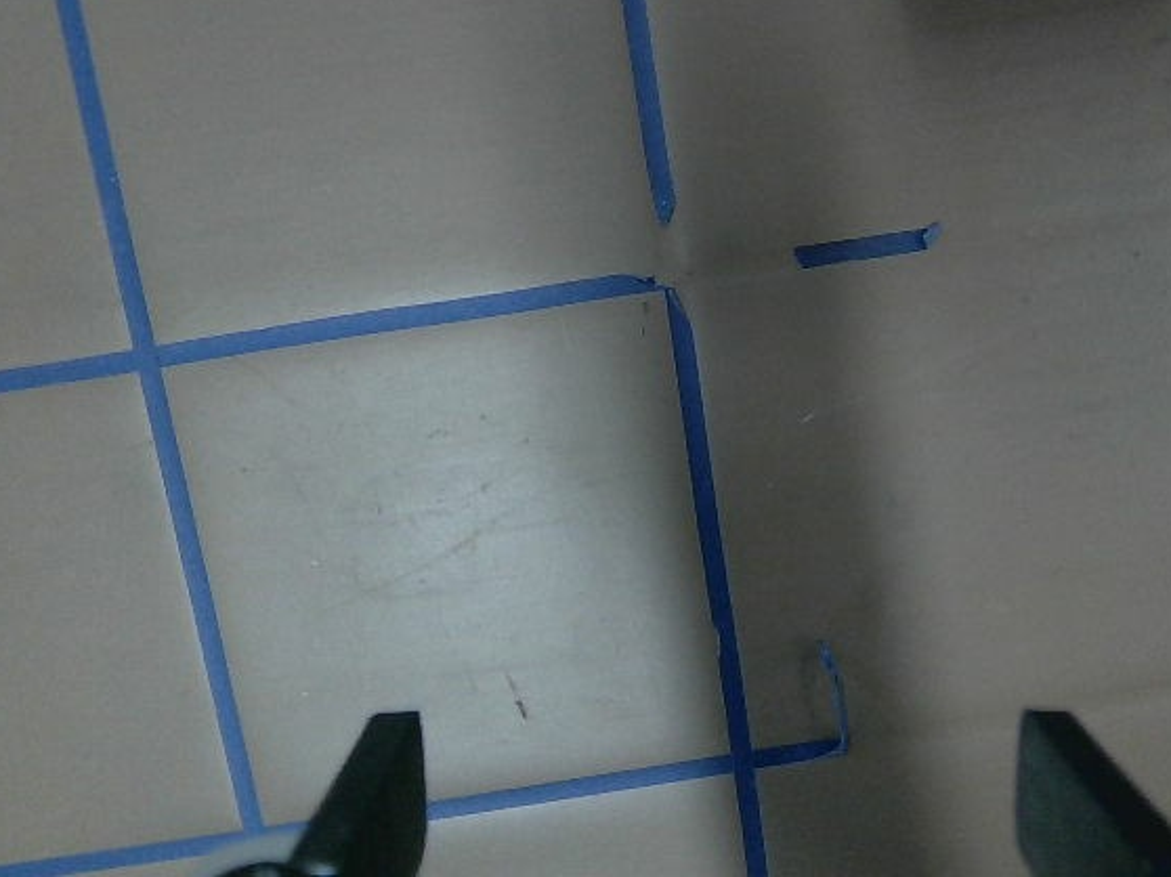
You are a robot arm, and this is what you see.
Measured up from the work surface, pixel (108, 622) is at 0.0 cm.
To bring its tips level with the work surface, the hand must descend 29.4 cm.
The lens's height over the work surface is 44.3 cm.
